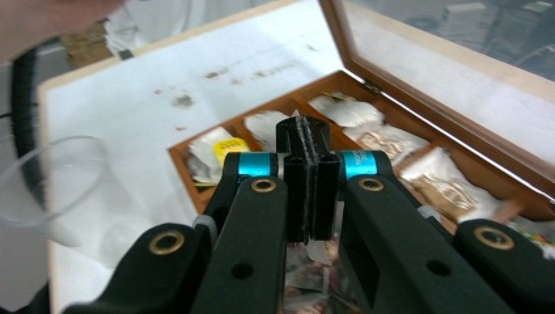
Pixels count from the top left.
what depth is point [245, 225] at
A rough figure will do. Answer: around 6 cm
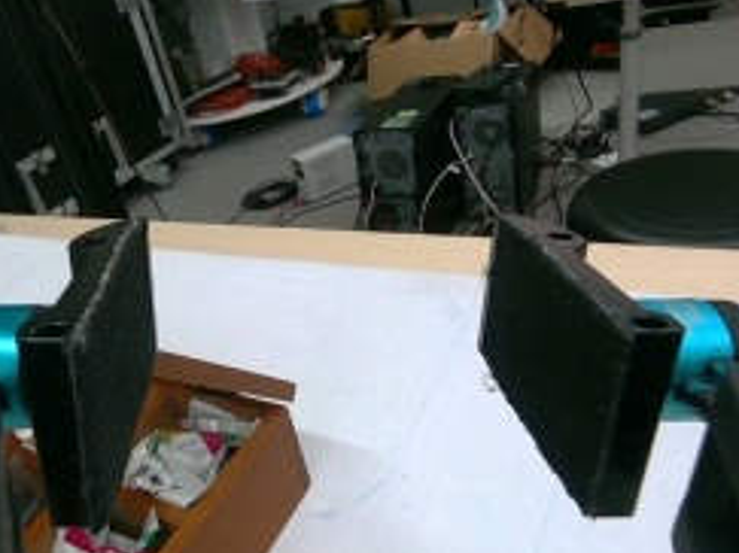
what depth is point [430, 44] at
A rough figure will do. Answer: around 235 cm
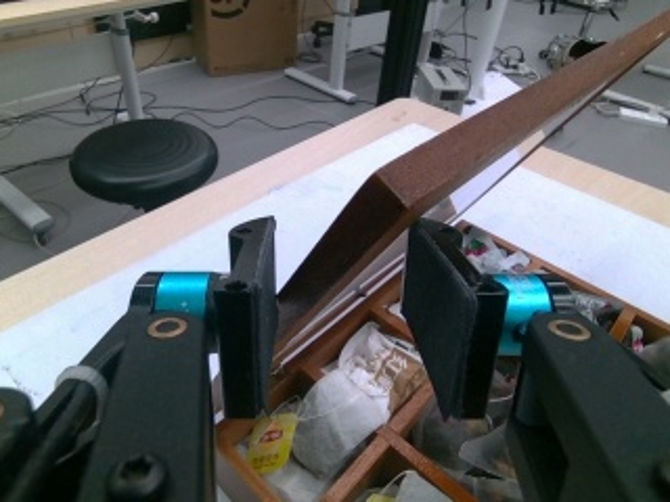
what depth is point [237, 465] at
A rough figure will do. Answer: around 21 cm
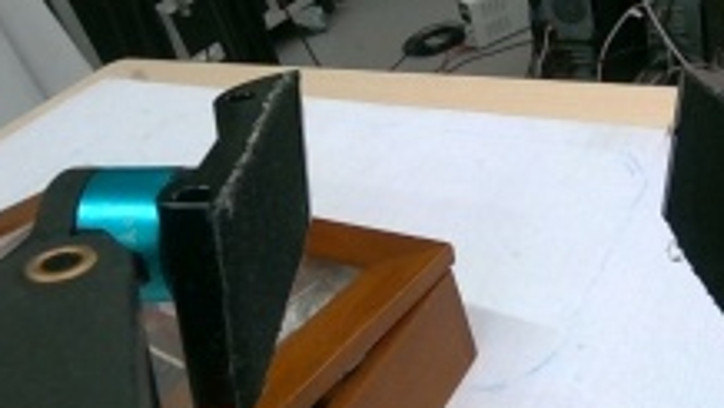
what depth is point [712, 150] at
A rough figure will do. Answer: around 9 cm
